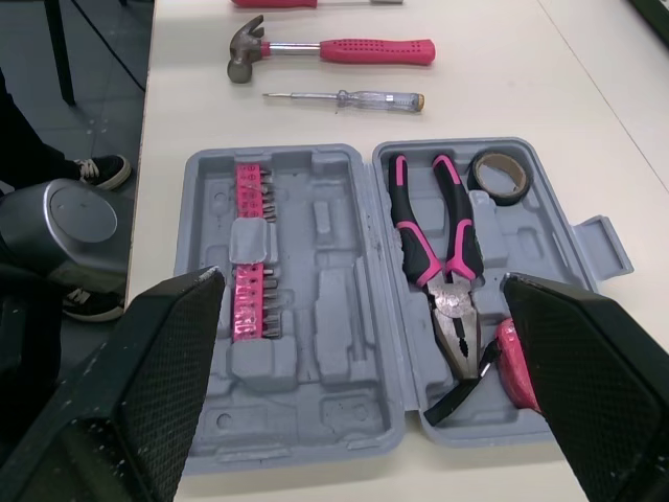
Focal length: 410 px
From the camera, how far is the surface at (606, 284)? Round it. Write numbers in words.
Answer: Ten inches.
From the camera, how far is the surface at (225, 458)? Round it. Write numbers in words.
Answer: Seven inches.
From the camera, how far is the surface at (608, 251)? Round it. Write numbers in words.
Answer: Nine inches.
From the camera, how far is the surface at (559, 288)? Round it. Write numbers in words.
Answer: Three inches.
